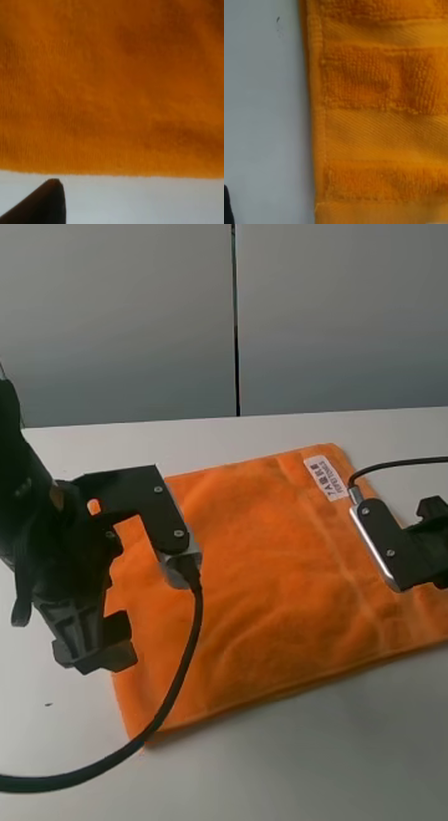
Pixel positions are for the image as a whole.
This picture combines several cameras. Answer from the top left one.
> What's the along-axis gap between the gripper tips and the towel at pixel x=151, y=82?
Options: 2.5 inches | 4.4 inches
2.5 inches
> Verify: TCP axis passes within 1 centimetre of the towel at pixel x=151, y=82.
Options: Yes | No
No
